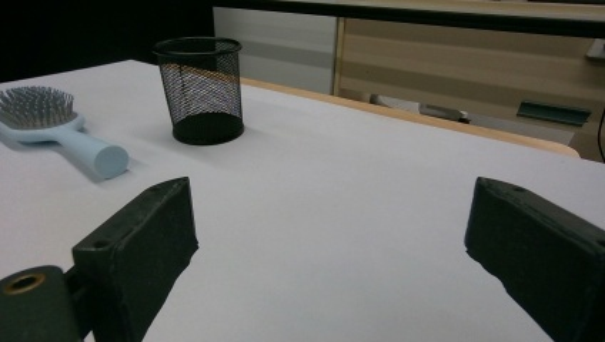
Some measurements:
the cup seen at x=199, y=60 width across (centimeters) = 7.8
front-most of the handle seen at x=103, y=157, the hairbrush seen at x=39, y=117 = handle
